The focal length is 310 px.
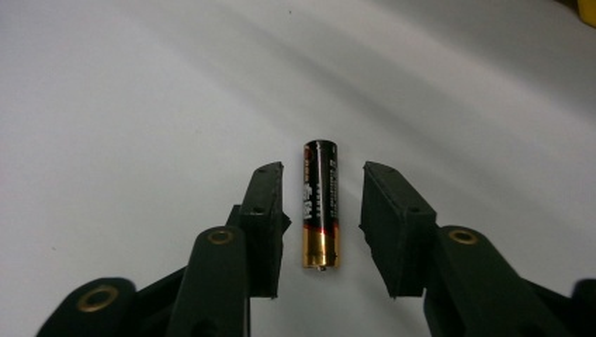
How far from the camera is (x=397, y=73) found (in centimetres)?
14.5

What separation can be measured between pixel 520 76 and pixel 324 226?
11.6 centimetres

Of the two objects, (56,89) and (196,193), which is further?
(56,89)

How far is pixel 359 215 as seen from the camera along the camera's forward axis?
12.5 cm

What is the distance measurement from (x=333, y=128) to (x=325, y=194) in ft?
0.114

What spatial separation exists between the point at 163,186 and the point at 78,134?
55 mm

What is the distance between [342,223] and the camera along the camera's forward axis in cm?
12.4

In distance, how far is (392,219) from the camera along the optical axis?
0.075 m

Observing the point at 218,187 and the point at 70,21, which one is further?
the point at 70,21

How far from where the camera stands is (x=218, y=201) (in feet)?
0.430

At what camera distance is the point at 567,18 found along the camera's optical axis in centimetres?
14.9

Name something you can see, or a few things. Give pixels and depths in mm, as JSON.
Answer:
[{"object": "ungripped AA battery", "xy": [321, 205], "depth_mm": 117}]

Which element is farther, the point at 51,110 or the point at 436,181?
the point at 51,110

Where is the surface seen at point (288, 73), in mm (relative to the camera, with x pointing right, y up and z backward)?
(-4, 46, -150)

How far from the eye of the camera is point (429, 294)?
6.9 centimetres

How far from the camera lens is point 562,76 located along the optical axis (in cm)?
13.9

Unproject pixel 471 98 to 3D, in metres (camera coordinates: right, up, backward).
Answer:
(0.079, 0.032, -0.138)
